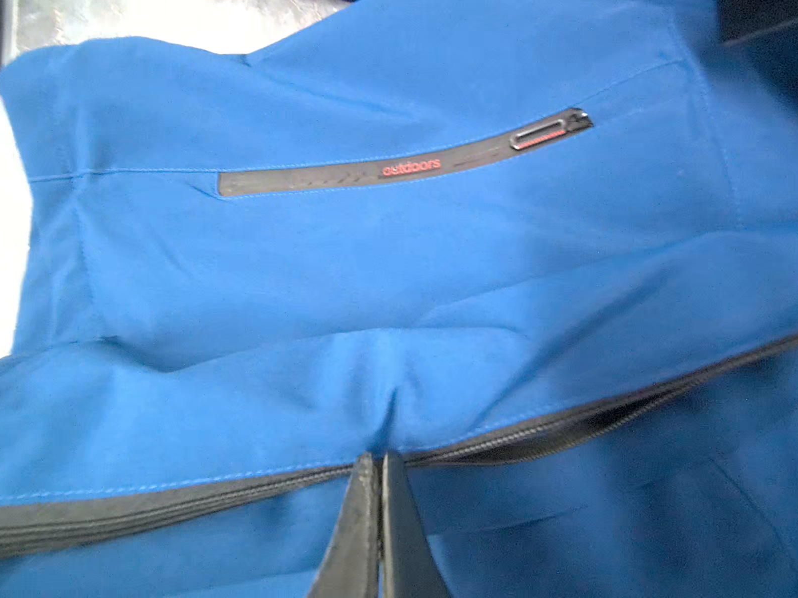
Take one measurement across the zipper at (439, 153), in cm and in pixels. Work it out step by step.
Physical size ≈ 16.7 cm
Edge pixels: (220, 194), (591, 126)
Size in pixels = sqrt((591 - 220)^2 + (194 - 126)^2) = 377 px
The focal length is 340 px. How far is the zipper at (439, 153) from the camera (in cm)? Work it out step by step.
Distance from the camera = focal length * physical size / size in pixels = 340 * 16.7 / 377 = 15.1 cm
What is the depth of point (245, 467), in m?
0.107
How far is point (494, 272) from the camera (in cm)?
12.7
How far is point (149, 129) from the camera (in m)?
0.159
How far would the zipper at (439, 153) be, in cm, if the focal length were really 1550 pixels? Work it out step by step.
Distance from the camera = focal length * physical size / size in pixels = 1550 * 16.7 / 377 = 68.7 cm
